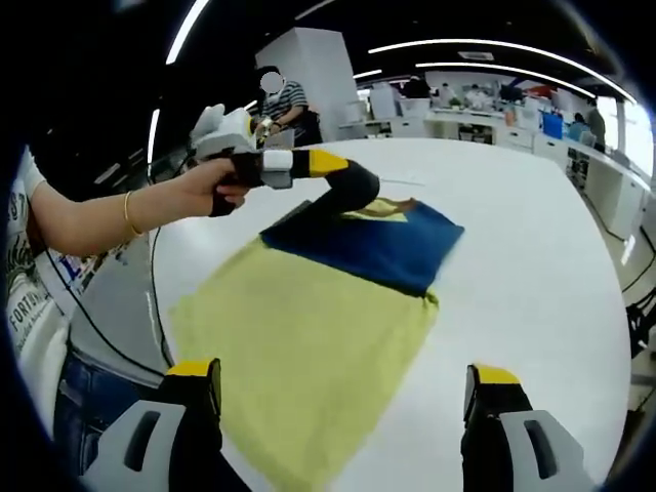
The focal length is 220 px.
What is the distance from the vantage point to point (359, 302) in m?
0.239

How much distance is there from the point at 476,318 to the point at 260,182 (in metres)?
0.277

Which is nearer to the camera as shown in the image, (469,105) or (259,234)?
(259,234)

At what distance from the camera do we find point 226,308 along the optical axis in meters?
0.281

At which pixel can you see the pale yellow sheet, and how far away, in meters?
[297,349], 0.209 meters

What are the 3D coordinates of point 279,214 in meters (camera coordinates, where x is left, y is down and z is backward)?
(0.140, -0.112, -0.487)

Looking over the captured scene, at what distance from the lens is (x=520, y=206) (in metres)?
0.306

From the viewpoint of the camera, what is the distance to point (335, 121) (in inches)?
98.37

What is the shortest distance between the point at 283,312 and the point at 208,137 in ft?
0.754

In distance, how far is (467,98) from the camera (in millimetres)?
3577

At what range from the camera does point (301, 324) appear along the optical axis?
234 millimetres

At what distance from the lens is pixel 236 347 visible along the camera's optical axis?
0.224 meters

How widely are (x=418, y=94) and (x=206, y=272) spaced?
16.120 ft

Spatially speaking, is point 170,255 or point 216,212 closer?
point 216,212

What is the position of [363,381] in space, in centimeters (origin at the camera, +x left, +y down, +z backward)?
(-2.1, 10.4, -16.9)

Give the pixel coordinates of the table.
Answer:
(533, 267)

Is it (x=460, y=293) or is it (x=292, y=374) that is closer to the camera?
(x=292, y=374)

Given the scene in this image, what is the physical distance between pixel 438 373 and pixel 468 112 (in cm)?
556.4

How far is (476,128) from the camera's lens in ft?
10.897

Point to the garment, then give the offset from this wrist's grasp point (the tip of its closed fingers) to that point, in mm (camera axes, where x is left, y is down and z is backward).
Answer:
(358, 241), offset (-17, -87, -195)
